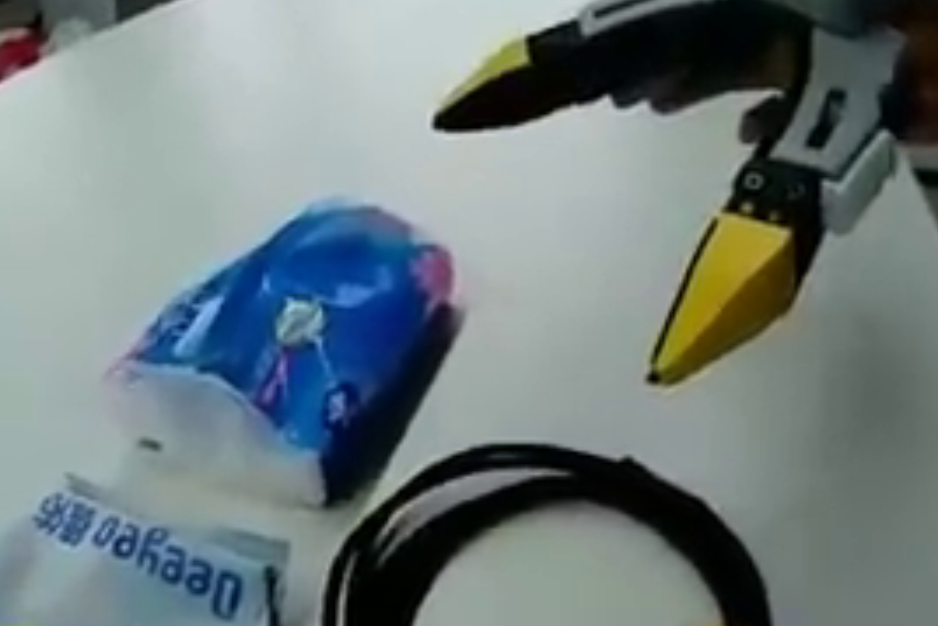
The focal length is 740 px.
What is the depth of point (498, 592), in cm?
21.6
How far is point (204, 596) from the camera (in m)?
0.208
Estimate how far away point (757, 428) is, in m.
0.251
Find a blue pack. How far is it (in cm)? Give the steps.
Position in the image: (260, 375)
Endpoints: (203, 280), (380, 407)
Apparent span = sqrt((380 - 203)^2 + (407 - 280)^2) = 218 px
True span: about 8.1 cm
Distance = focal length * true span / apparent span = 740 * 8.1 / 218 = 27.5 cm
